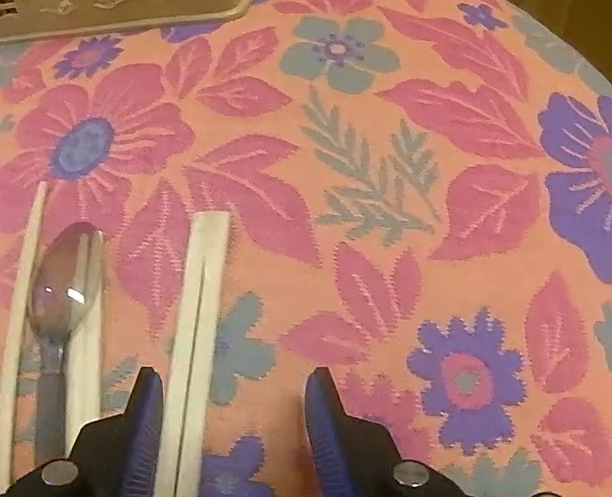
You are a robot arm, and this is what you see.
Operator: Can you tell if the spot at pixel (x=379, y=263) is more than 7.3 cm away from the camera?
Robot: yes
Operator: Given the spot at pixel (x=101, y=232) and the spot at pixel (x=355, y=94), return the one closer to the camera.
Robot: the spot at pixel (x=101, y=232)
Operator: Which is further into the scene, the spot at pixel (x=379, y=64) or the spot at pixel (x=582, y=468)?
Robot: the spot at pixel (x=379, y=64)
